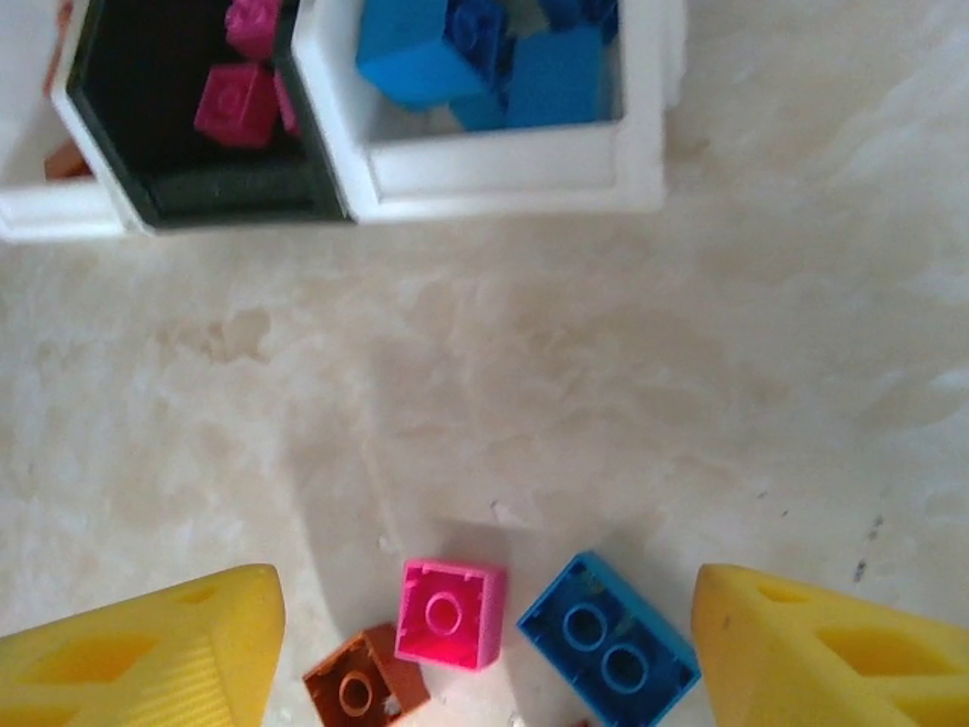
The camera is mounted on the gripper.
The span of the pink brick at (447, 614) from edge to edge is 35 mm.
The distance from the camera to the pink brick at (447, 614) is 201 mm.
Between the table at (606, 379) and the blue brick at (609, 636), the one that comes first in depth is the blue brick.
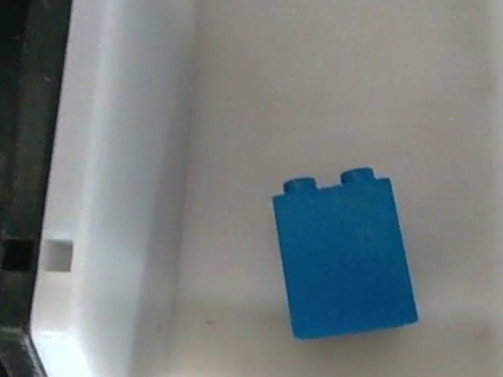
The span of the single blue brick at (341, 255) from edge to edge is 32 mm.
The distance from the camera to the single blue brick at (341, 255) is 164 mm.
